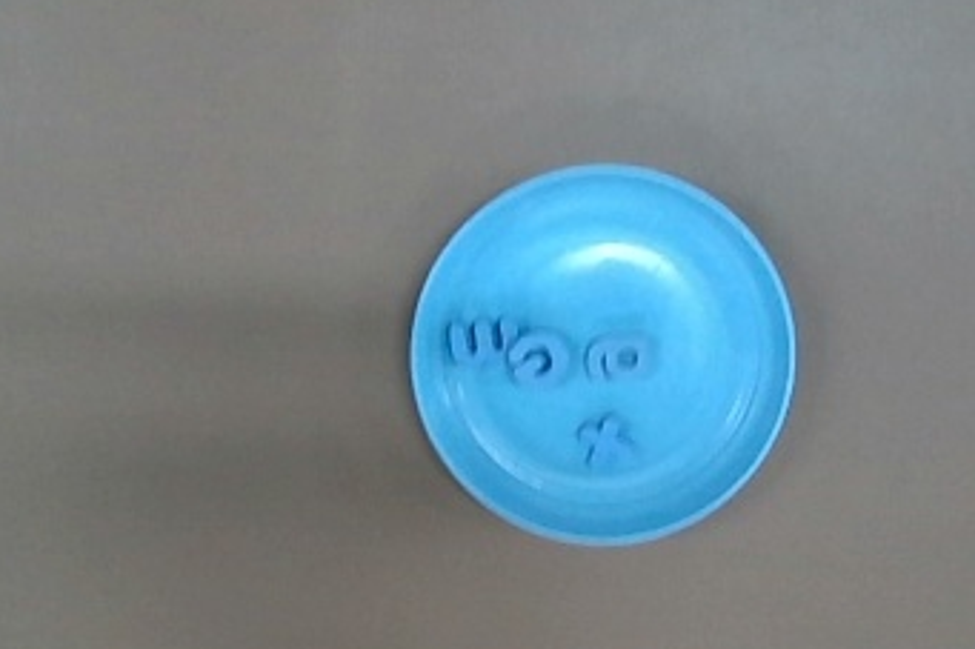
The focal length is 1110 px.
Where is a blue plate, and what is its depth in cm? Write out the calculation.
Position in the image: (607, 318)
Endpoints: (413, 355), (793, 355)
Apparent size = 793 - 413 = 380 px
Actual size ≈ 19.7 cm
Distance from the camera = focal length × actual size / apparent size = 1110 × 19.7 / 380 = 57.5 cm
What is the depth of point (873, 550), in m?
0.60
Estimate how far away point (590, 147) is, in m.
0.58
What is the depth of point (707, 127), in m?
0.57
